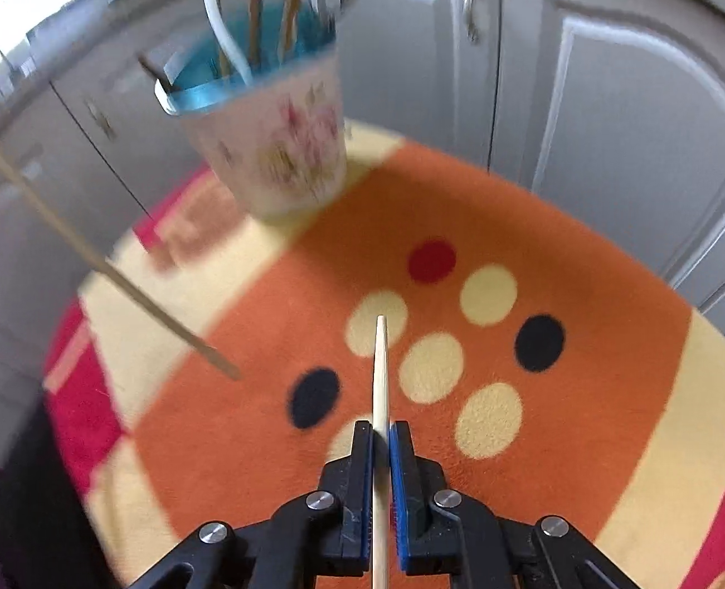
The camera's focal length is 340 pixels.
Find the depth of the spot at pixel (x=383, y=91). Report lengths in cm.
~59.9 centimetres.

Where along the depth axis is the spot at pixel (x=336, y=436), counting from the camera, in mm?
~168 millimetres.

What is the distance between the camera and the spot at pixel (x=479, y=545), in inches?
~2.1 inches.

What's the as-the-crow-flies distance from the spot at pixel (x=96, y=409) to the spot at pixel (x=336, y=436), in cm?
~20.0 centimetres.

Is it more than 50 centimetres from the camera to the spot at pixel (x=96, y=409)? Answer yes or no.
No.

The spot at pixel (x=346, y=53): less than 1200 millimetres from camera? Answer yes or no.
Yes.

